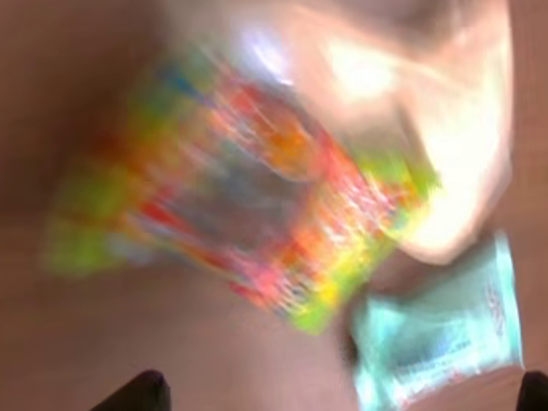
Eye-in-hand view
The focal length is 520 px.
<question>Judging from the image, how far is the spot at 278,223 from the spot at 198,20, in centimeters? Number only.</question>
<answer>12.4</answer>
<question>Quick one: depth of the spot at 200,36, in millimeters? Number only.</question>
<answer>297</answer>
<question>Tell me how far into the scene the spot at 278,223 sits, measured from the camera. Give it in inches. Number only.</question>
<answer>10.2</answer>
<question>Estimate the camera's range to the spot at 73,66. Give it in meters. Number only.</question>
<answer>0.296</answer>
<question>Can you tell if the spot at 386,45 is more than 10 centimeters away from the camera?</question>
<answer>yes</answer>
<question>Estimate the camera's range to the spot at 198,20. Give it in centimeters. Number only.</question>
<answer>29.4</answer>
